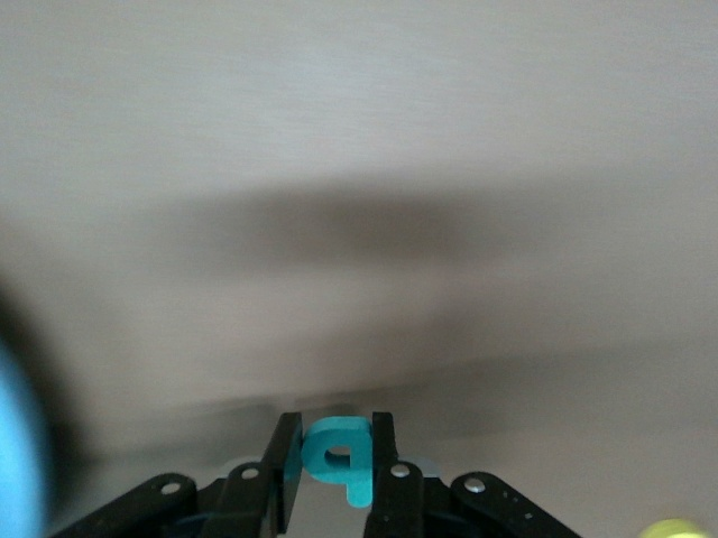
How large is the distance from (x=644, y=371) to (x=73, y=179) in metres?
0.22

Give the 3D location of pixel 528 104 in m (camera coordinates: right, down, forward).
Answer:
(0.054, -0.055, 0.141)

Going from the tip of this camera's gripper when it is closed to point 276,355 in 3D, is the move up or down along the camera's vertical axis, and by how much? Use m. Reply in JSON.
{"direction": "up", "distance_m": 0.032}

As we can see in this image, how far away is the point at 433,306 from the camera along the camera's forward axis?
15.7 cm

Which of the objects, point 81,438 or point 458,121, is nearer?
point 458,121

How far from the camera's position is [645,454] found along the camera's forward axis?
0.563 ft

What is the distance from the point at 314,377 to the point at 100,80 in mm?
123

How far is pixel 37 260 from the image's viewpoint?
15.2 cm

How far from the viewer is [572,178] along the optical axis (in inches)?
5.77

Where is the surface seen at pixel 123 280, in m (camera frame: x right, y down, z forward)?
(-0.085, 0.002, 0.154)

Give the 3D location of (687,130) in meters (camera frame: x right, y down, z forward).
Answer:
(0.108, -0.048, 0.143)

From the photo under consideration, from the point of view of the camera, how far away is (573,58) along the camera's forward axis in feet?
0.45

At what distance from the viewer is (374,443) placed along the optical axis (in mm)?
137

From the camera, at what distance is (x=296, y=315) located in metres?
0.16

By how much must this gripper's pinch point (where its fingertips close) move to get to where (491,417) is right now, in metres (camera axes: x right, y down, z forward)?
(0.060, -0.007, 0.003)

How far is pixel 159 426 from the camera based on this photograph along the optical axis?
0.17 metres

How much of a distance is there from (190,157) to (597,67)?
13.6 centimetres

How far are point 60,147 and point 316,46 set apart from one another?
91 mm

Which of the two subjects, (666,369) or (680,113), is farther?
(666,369)

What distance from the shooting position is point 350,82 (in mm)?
139

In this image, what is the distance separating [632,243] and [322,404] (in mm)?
126

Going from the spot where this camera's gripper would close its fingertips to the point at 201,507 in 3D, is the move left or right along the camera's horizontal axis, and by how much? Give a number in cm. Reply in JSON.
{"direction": "left", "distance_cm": 3.1}

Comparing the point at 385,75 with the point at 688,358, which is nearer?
the point at 385,75

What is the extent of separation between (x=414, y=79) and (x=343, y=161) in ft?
0.11

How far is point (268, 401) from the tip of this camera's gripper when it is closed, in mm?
29
